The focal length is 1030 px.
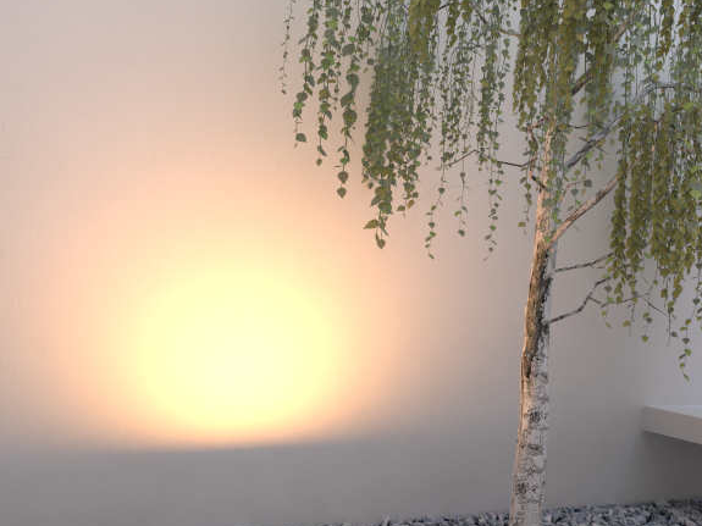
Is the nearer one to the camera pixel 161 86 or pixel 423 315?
pixel 161 86

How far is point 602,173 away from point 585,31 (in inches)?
65.8

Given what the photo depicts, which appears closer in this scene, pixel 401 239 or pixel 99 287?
pixel 99 287

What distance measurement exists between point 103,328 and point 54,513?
0.57 metres

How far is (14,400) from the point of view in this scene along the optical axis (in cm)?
345

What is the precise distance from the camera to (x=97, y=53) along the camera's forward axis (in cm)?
351

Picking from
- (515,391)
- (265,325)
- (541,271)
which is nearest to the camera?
(541,271)

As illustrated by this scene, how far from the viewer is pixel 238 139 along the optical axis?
3.65 metres

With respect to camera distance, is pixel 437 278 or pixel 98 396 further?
pixel 437 278

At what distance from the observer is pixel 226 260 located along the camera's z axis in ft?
11.9

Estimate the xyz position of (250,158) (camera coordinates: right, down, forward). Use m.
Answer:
(-0.32, -0.35, 3.66)

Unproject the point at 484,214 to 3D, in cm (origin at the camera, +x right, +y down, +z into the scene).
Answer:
(49, -19, 394)

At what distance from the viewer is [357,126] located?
12.4ft

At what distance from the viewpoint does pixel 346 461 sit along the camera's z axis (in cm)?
378

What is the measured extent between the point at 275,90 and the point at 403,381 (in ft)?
3.66

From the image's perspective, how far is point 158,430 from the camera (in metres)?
3.58

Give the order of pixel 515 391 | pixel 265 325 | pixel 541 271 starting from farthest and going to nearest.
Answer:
pixel 515 391 → pixel 265 325 → pixel 541 271

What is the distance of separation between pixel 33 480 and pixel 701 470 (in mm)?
2564

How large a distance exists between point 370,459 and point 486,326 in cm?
64

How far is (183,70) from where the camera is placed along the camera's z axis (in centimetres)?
359

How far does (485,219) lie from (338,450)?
99cm

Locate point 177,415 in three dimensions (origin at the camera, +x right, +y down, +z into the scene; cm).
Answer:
(-52, 49, 360)

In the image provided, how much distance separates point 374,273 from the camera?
380 cm
